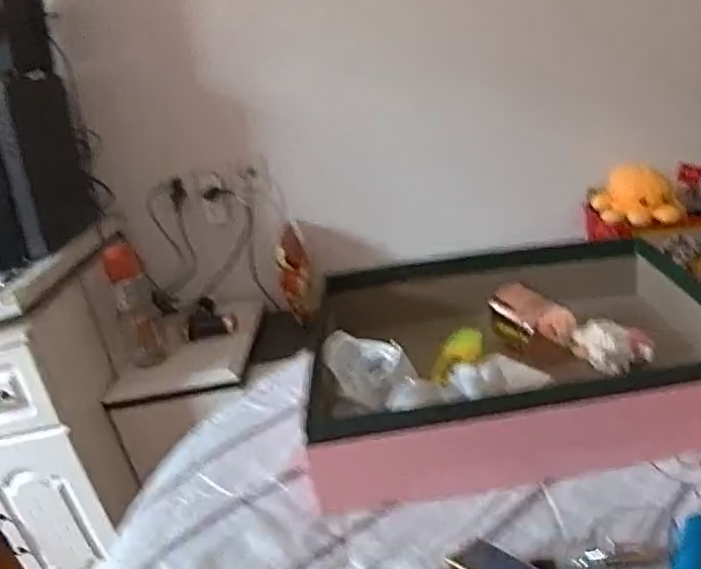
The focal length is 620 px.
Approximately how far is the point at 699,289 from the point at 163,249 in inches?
49.99

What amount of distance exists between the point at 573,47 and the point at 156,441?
1.261 meters

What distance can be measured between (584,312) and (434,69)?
3.233 ft

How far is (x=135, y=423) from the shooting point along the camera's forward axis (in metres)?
1.187

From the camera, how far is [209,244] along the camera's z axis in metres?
1.453

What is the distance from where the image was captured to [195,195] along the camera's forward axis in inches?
55.89

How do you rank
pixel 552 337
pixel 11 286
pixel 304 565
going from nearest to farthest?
pixel 304 565
pixel 552 337
pixel 11 286

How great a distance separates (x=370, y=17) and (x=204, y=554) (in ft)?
4.117

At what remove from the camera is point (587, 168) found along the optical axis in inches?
55.32

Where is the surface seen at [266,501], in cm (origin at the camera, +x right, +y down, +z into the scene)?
(-5.0, 12.3, 34.1)

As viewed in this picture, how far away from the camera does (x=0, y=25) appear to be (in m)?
1.033

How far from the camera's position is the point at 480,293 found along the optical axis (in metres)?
0.524

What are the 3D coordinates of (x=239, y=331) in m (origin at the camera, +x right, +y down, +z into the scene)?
(-0.239, 0.096, 1.328)

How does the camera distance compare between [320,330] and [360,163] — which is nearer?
[320,330]

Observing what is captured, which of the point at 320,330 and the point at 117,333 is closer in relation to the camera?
the point at 320,330

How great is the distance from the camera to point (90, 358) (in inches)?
45.74

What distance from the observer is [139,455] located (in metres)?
1.216

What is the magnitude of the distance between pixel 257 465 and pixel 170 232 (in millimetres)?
1153

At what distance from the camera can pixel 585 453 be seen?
31.0cm

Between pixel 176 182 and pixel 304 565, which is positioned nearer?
pixel 304 565

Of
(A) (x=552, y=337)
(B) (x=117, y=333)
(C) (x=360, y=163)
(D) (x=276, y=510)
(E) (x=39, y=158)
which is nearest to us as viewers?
(D) (x=276, y=510)

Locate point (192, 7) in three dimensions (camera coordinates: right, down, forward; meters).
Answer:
(-0.367, -0.641, 1.295)

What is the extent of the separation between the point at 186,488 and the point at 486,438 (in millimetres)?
190
